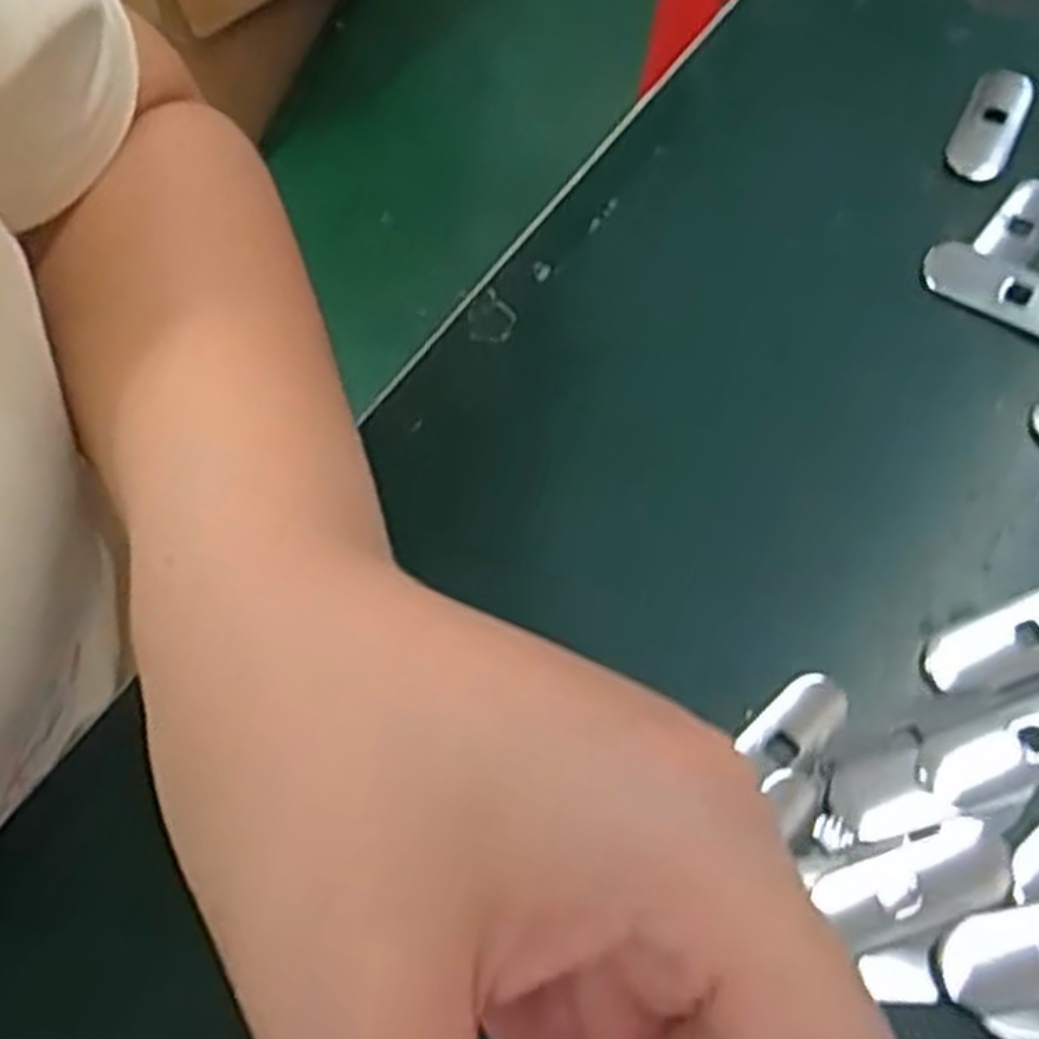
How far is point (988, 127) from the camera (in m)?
0.374
